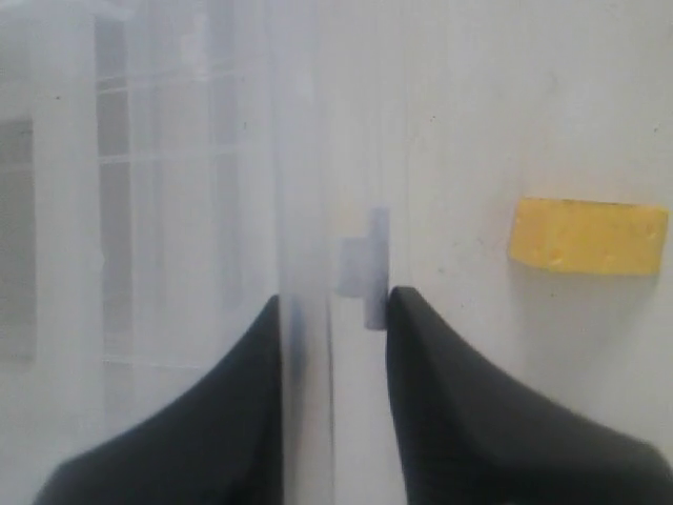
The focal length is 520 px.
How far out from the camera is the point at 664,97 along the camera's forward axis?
0.867 ft

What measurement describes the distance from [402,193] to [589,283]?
109 millimetres

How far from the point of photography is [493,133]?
11.41 inches

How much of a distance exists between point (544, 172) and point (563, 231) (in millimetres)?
46

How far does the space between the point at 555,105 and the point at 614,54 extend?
0.037 metres

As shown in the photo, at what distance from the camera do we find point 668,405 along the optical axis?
0.877 ft

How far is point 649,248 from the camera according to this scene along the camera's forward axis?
0.251m

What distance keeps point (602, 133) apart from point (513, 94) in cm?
5.0

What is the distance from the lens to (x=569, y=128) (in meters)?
0.278

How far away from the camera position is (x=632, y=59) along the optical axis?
26.9 centimetres

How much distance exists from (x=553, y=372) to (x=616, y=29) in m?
0.183

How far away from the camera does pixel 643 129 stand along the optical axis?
26.7cm

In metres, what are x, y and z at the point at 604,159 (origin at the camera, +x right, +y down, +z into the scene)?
(0.140, -0.036, 0.272)

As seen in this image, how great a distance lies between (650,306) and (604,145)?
3.35 inches

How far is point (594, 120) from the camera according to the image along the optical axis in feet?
0.899

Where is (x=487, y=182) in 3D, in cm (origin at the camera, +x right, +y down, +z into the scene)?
(8.5, -2.6, 28.9)

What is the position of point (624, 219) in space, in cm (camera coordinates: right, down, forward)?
(13.7, -0.5, 24.7)

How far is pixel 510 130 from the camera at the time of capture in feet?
0.942
